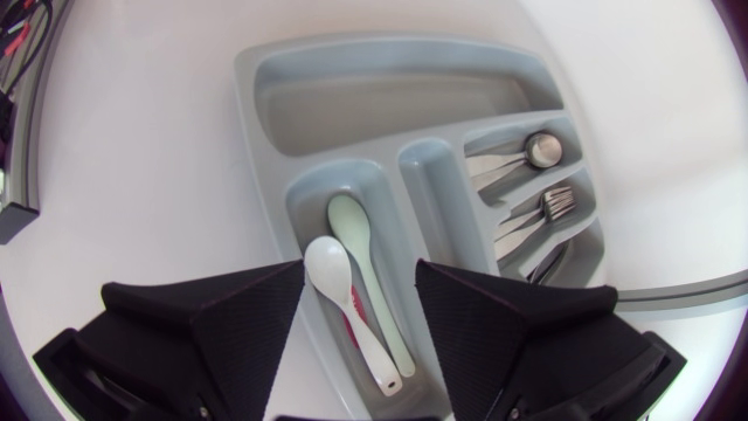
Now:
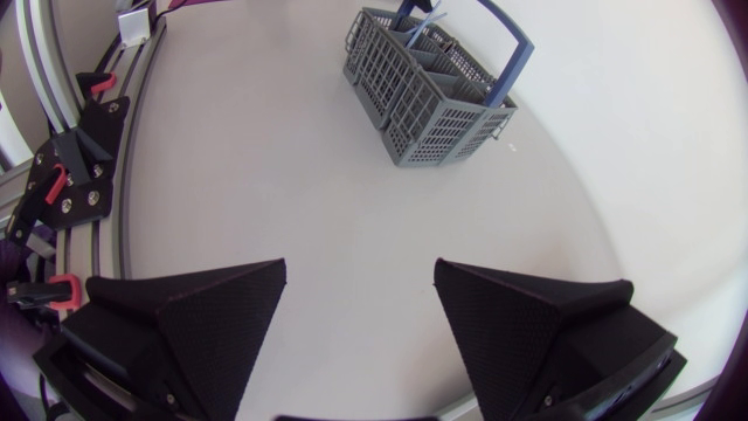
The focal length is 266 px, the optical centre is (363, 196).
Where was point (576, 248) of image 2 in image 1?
[518, 46]
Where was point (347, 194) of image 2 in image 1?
out of view
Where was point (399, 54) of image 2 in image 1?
out of view
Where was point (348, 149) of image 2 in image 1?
out of view
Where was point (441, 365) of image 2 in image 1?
[294, 37]
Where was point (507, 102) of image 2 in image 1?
out of view
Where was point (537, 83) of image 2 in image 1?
out of view
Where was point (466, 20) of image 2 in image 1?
out of view
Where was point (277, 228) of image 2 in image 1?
out of view
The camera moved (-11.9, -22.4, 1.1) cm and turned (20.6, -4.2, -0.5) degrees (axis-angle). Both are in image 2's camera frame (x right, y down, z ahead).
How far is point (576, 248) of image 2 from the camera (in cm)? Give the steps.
In image 1: (518, 46)
Lens distortion: too large to triangulate
Estimated depth ≈ 39.0 cm
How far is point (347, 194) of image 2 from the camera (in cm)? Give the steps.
In image 1: out of view, so can't triangulate
Estimated depth ≈ 28.4 cm
